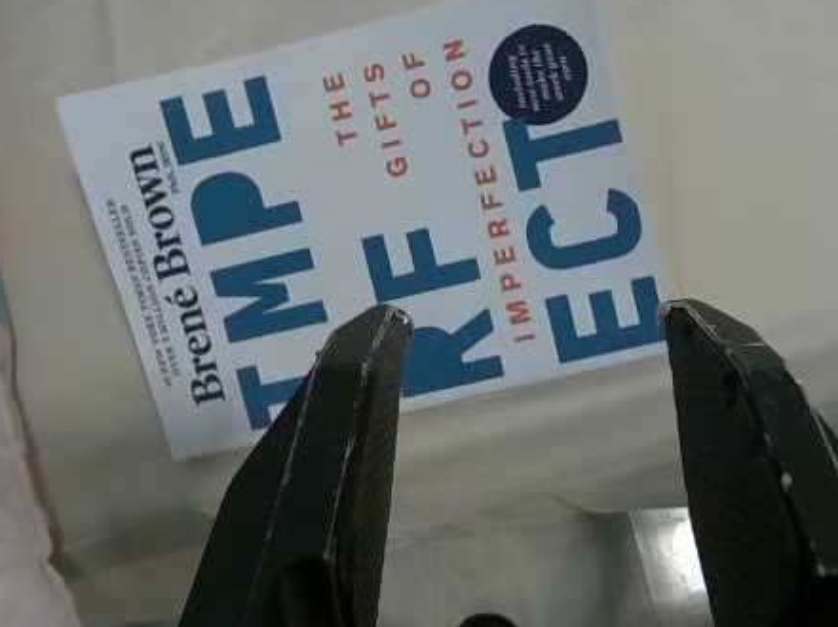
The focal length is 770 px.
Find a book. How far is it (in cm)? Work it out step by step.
Position in the image: (426, 162)
Endpoints: (119, 291), (627, 153)
Size in the image = √((627 − 119)² + (291 − 153)²) = 526 px
Physical size ≈ 20.2 cm
Depth = focal length × physical size ÷ size in the image = 770 × 20.2 ÷ 526 = 29.6 cm
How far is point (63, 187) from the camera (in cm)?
34.4
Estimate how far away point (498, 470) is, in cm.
32.1
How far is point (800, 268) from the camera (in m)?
0.30
